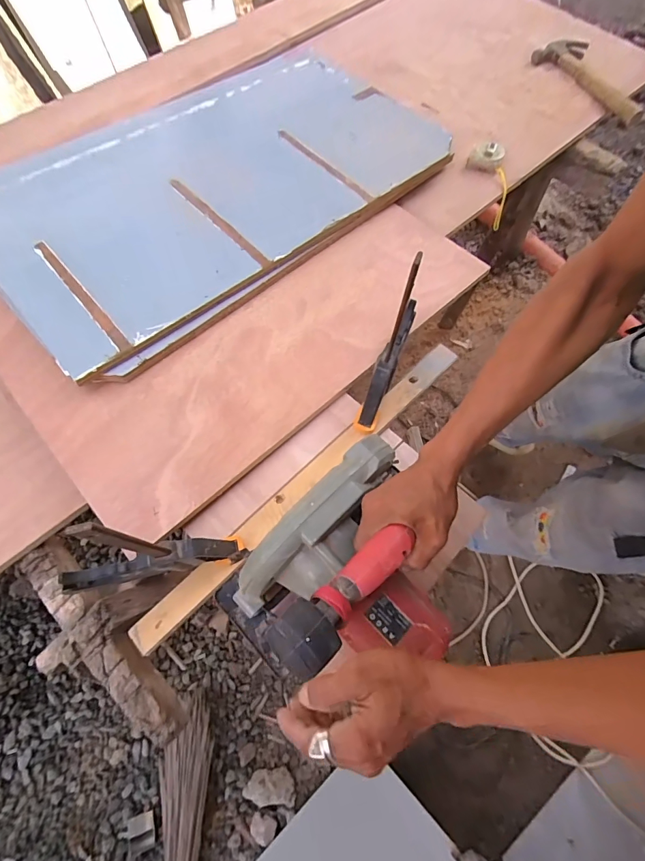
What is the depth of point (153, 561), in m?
0.45
